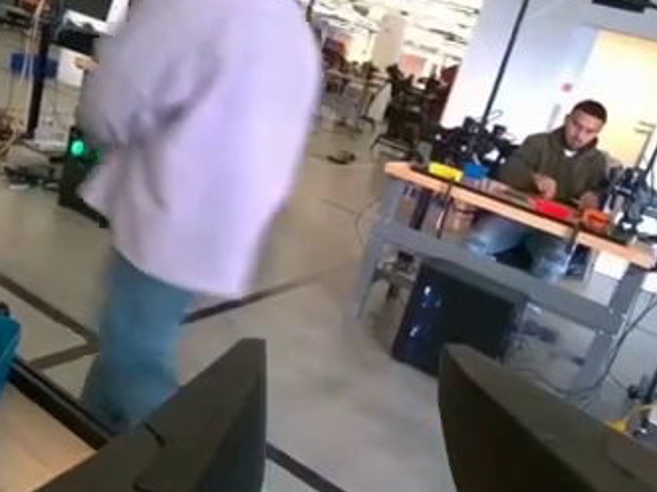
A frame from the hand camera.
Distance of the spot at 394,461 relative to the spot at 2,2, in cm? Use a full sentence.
Measured point to point, the spot at 2,2 and the spot at 394,461 are 493.4 cm apart.
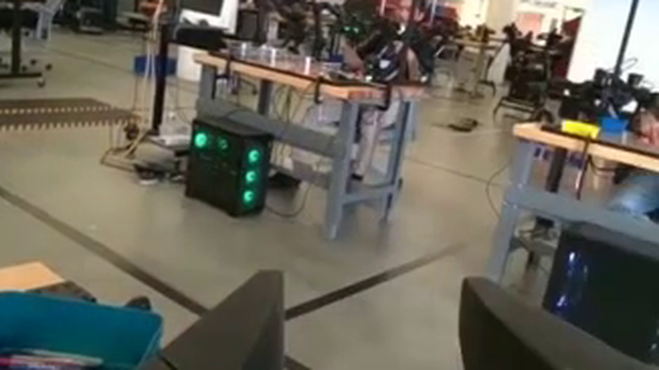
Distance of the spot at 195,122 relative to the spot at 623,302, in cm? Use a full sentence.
Measured point to point, the spot at 623,302 and the spot at 195,122 are 240.1 cm apart.
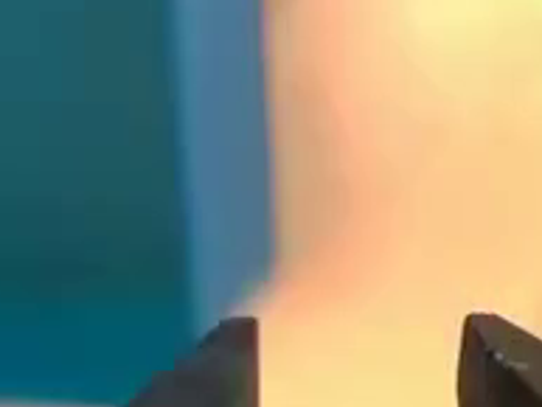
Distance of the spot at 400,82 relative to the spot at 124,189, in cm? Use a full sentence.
Measured point to point, the spot at 124,189 and the spot at 400,82 are 7.7 cm apart.
